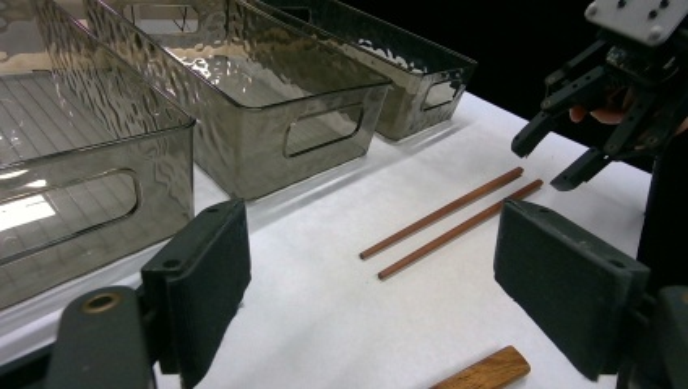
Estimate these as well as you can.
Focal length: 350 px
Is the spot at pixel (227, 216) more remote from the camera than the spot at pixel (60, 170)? No.
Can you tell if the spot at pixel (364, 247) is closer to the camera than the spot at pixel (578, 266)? No.
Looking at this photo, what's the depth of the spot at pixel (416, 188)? Approximately 32.3 centimeters.
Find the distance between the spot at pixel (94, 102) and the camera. Approximately 27.9 centimeters.
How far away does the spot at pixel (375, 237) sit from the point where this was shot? Approximately 25.8 centimeters.
